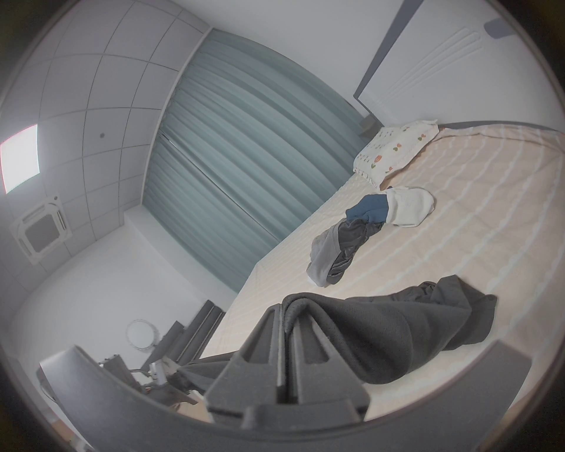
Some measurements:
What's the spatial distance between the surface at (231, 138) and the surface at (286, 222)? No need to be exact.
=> 1.21 m
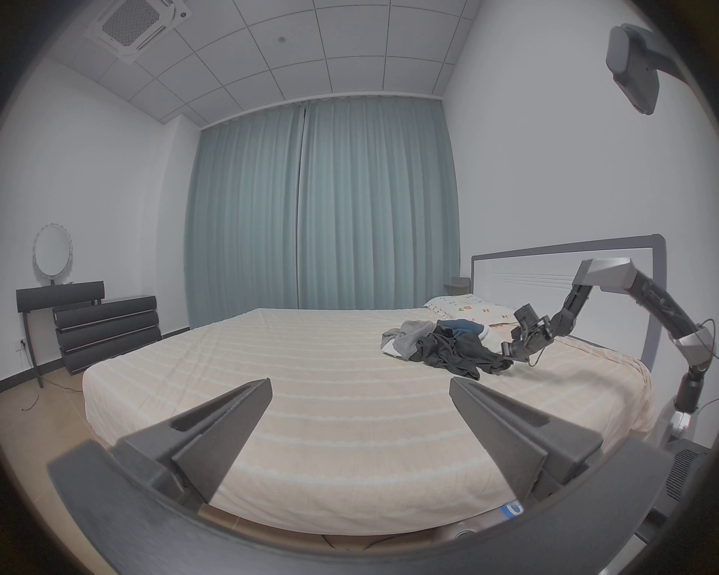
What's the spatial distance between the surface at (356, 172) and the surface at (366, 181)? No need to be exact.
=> 0.15 m
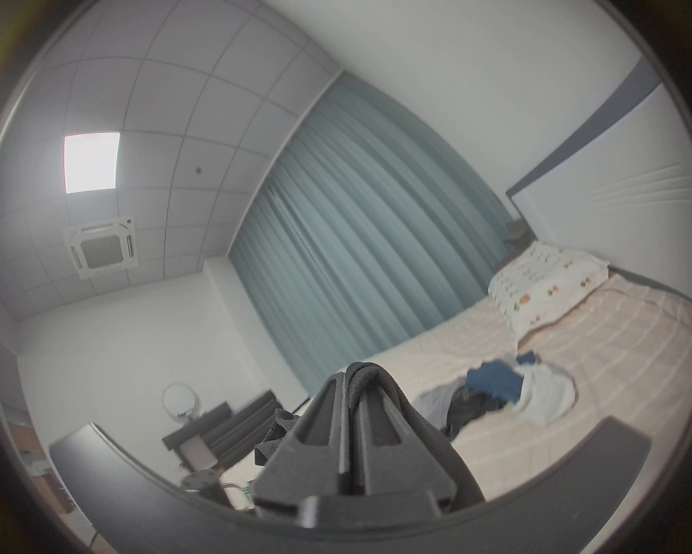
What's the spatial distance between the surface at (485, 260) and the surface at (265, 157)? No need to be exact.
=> 2.61 m
